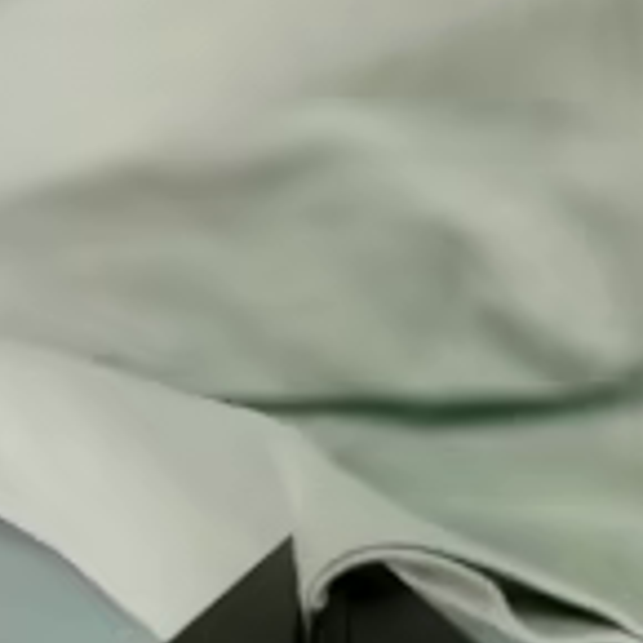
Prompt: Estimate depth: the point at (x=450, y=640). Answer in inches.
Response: ~5.6 inches.

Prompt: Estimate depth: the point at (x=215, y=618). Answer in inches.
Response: ~6.0 inches.

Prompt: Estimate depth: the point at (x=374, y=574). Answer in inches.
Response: ~6.7 inches.

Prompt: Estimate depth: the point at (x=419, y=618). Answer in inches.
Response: ~6.0 inches.

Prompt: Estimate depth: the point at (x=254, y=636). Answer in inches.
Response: ~5.6 inches.

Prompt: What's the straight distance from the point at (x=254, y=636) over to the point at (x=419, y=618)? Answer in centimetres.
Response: ~2.5 centimetres.

